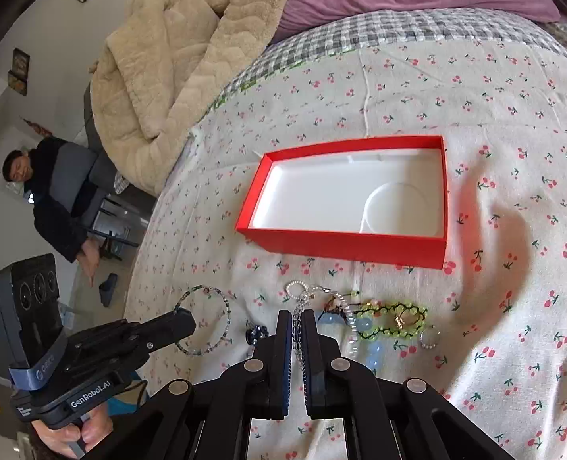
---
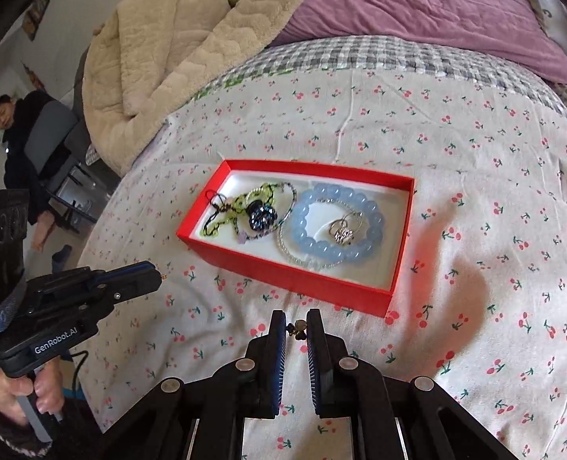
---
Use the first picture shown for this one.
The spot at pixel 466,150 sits 0.18 m from the camera.
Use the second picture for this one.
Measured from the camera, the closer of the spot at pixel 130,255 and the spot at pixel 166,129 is the spot at pixel 130,255.
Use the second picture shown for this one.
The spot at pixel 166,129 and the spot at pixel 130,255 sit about 0.33 m from each other.
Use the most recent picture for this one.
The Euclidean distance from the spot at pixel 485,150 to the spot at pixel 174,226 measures 0.37 m.
